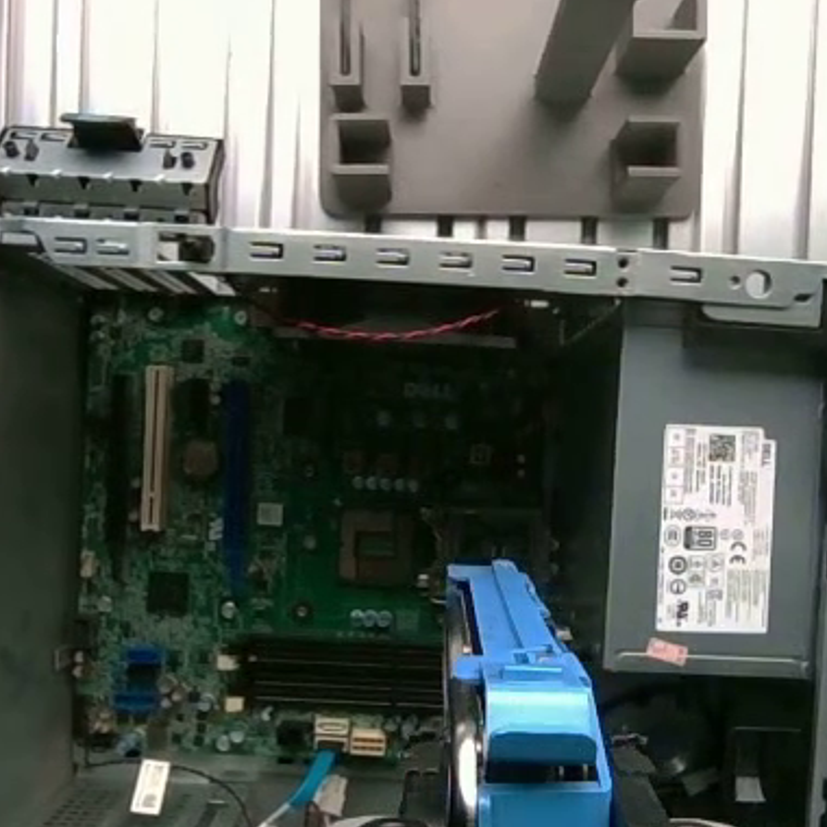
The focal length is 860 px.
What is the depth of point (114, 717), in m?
0.456
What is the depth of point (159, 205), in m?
0.342
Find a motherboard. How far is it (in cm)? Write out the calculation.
Location: (290, 484)
Edge pixels: (82, 520), (547, 548)
Span in the image = √((547 − 82)² + (548 − 520)²) = 466 px
Physical span ≈ 24.6 cm
Distance = focal length × physical span ÷ span in the image = 860 × 24.6 ÷ 466 = 45.4 cm
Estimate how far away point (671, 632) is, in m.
0.323
